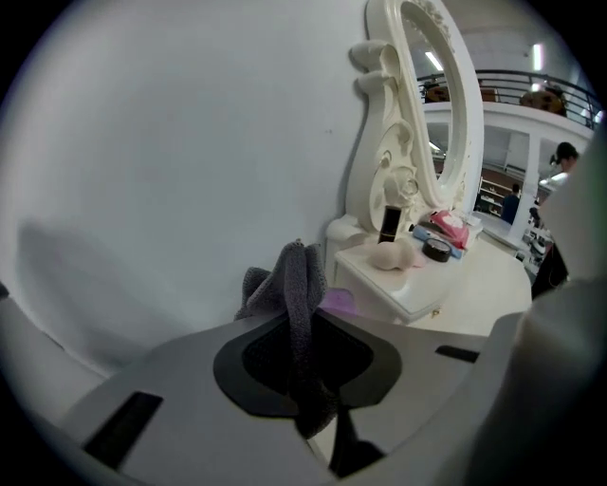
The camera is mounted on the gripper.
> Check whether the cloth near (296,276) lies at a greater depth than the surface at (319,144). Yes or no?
no
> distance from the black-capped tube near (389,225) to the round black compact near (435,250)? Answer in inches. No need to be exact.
roughly 4 in
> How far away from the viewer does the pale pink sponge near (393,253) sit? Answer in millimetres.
roughly 151 mm
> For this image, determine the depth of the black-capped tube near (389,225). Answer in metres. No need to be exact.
roughly 0.17 m
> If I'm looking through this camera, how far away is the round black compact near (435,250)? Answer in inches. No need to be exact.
roughly 7 in
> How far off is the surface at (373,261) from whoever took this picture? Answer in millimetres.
roughly 165 mm
